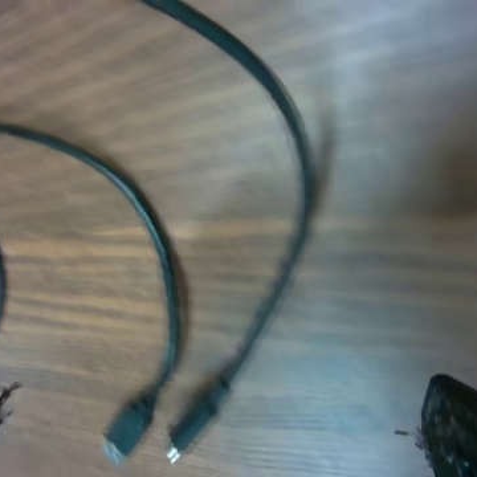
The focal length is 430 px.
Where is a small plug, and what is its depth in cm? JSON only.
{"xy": [130, 425], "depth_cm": 20.4}
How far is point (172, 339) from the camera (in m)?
0.182
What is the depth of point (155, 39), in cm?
15.1
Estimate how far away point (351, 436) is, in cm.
16.5
